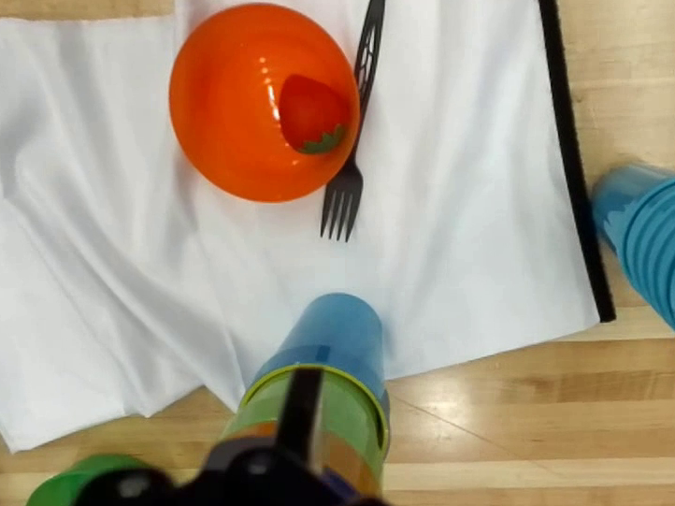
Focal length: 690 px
Q1. The strawberry width? No need to be exact. Reply in plain English.
A1. Around 4 centimetres, I'd say.

Q2. What's the distance to the white cloth from the camera position? No need to be exact. Reply in plain English.
A2. Estimated at 50 centimetres.

Q3. How far is the orange bowl from where the picture was taken? No need to be exact. Reply in plain English.
A3. Around 44 centimetres.

